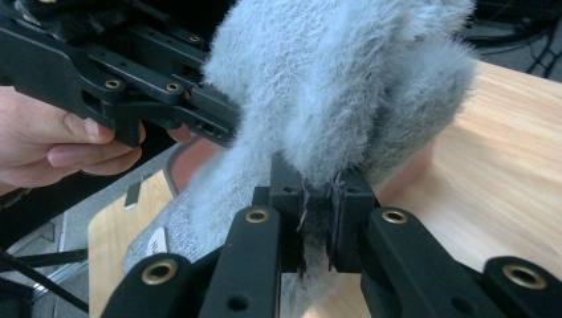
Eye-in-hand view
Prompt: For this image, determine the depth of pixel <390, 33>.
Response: 92 mm from the camera.

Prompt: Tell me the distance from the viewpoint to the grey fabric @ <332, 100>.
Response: Looks like 98 mm.

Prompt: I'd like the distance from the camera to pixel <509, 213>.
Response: Roughly 259 mm from the viewpoint.

